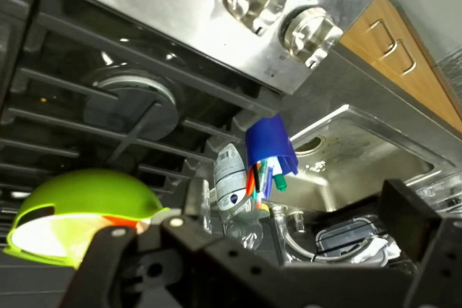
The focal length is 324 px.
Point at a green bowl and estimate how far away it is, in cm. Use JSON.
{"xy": [97, 190], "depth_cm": 36.3}
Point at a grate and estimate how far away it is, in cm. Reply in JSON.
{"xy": [62, 123], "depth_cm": 33.3}
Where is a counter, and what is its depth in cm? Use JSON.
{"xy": [331, 84], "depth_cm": 49.8}
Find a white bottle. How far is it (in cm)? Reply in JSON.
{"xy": [229, 172], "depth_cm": 54.8}
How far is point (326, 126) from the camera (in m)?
0.60
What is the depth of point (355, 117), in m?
0.59
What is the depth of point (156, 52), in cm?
29.3
